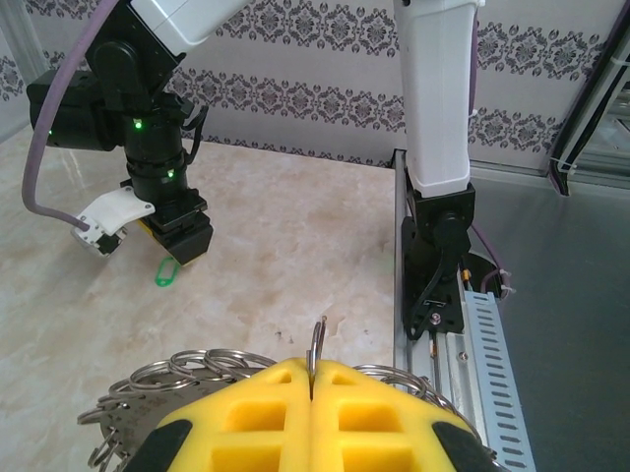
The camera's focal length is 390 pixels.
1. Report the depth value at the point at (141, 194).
Approx. 39.7cm.
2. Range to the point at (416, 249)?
Approx. 48.2cm.
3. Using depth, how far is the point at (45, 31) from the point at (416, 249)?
Approx. 78.6cm.
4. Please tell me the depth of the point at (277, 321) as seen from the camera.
Approx. 44.9cm.
